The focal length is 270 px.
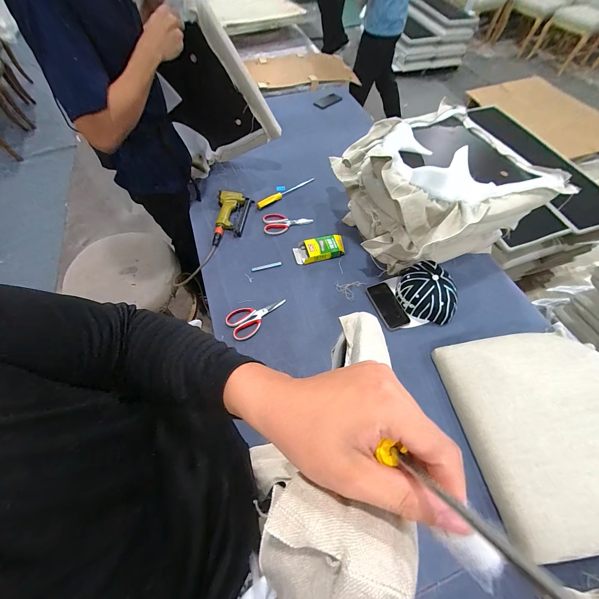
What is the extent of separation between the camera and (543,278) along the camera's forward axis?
5.875 feet

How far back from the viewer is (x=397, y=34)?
5.720ft

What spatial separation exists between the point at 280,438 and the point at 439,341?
74.7 cm

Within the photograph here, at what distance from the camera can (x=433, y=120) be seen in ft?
2.815

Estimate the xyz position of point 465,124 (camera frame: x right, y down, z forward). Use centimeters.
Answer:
(55.2, -58.2, 88.5)

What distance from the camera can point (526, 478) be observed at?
0.575 meters

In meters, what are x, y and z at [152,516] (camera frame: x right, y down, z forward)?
(-0.138, 0.203, 0.249)

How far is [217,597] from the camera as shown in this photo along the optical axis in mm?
309

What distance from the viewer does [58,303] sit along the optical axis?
0.276m

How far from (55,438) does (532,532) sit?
81.2cm

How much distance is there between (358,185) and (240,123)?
23.34 inches

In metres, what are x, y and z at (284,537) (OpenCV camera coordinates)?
(-0.009, 0.145, 0.162)

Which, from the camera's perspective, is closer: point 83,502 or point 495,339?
point 83,502

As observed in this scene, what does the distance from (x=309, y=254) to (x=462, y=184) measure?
1.578ft

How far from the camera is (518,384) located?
659 mm

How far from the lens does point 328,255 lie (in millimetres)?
937

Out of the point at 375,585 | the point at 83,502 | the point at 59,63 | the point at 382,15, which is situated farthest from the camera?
the point at 382,15

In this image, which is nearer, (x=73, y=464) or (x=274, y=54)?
(x=73, y=464)

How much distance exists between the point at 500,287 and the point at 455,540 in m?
0.938

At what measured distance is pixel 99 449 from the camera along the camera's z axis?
221mm

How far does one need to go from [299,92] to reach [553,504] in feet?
6.389

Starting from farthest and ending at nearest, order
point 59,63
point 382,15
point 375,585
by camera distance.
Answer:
1. point 382,15
2. point 59,63
3. point 375,585

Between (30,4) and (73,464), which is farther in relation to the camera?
(30,4)
